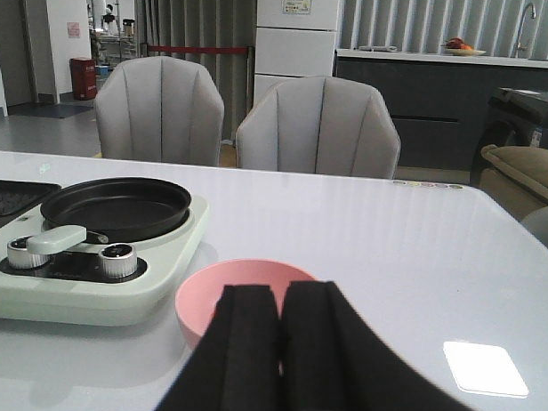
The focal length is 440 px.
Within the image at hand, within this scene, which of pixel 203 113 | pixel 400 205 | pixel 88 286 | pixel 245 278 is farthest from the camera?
pixel 203 113

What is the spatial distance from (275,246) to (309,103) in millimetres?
858

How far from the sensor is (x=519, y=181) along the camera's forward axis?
55.77 inches

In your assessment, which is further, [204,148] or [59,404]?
[204,148]

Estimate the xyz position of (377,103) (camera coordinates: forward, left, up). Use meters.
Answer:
(1.281, -0.303, 0.298)

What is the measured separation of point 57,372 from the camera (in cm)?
36.5

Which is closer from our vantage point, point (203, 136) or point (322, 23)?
point (203, 136)

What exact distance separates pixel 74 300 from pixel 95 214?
6.76 inches

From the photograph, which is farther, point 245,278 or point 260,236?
point 260,236

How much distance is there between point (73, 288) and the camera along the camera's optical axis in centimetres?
37.4

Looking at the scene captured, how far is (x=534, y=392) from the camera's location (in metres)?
0.372

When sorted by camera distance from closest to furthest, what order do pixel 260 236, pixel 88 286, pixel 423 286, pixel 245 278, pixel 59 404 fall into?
pixel 59 404, pixel 88 286, pixel 245 278, pixel 423 286, pixel 260 236

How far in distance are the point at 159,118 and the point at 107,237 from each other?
144.2 cm

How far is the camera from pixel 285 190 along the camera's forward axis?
81.0 centimetres

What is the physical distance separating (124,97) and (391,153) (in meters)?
1.081

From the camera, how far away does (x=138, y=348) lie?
0.395m

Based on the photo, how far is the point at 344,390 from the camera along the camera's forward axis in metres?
0.078

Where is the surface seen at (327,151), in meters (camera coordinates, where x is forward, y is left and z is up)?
(1.354, -0.167, 0.167)

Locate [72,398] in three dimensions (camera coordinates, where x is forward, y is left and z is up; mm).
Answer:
(341, 155, -148)

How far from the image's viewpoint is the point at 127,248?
400 millimetres

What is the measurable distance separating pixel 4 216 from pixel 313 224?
40.4cm

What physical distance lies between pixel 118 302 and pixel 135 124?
1510 mm

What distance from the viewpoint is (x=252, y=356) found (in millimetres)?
83
